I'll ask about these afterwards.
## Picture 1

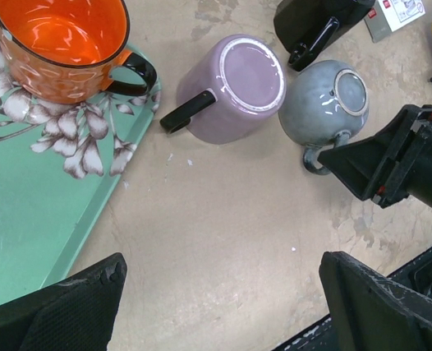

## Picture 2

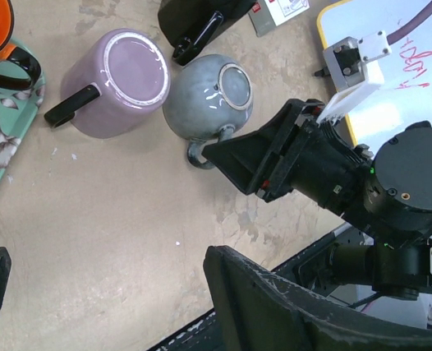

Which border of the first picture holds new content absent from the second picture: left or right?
Left
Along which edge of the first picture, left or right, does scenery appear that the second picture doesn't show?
Left
